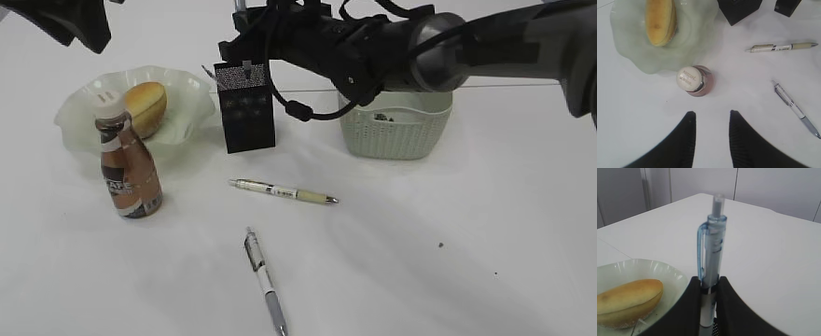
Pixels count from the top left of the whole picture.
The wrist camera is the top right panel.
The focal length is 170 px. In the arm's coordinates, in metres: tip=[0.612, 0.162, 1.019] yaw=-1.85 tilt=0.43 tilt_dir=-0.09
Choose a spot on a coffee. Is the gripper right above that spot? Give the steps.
Coffee: at (692, 79)
Where the gripper would land: (720, 99)
Gap right in the picture ~ -0.032 m
Gap up in the picture ~ 0.035 m
Picture right, in the arm's axes = (cos(yaw), sin(yaw)) = (cos(-1.85), sin(-1.85)) = (-0.276, -0.961)
Picture up, in the arm's axes = (-sin(yaw), cos(yaw)) = (0.961, -0.276)
Move = gap right * picture right + gap up * picture up = -0.032 * (-0.276, -0.961) + 0.035 * (0.961, -0.276) = (0.042, 0.021) m
New position = tip + move = (0.612, 0.162) + (0.042, 0.021) = (0.654, 0.183) m
Distance to move = sqrt(0.042**2 + 0.021**2) = 0.047 m
Lined up (within 0.02 m)? 0.047 >= 0.02, so no
